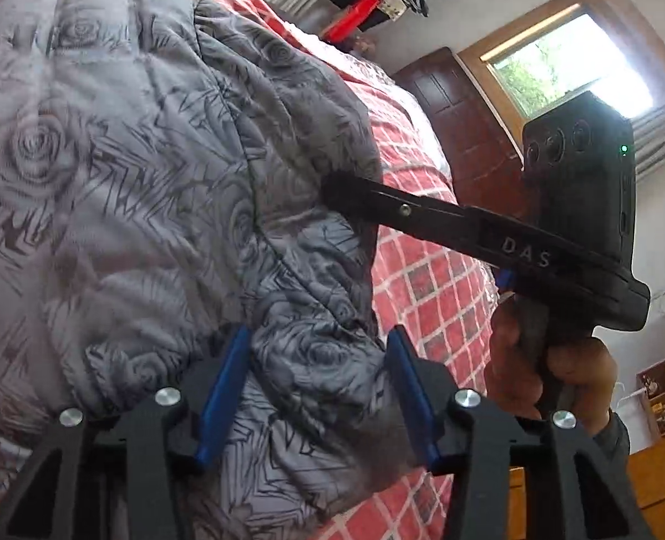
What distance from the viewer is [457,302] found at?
20.17 inches

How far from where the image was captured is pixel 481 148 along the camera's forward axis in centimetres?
212.9

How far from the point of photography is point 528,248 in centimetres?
11.2

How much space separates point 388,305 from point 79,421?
1.122ft

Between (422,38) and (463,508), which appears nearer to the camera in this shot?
(463,508)

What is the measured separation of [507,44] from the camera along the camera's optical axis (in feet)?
6.390

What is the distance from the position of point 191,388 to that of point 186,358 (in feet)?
0.065

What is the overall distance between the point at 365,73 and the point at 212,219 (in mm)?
2196

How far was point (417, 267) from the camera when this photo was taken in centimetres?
48.2

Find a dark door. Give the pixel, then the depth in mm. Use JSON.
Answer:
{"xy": [462, 121], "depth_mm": 2165}

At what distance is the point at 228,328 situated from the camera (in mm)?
114

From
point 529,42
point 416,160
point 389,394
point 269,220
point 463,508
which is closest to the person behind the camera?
point 463,508

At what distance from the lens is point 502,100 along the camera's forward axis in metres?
2.062

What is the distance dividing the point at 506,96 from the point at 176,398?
2.717 meters

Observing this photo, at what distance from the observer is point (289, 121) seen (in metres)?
0.145

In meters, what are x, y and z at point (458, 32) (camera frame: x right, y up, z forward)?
(1.007, 1.824, 2.044)

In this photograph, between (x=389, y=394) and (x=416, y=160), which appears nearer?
(x=389, y=394)

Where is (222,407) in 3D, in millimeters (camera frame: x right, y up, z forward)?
(-29, -37, 83)
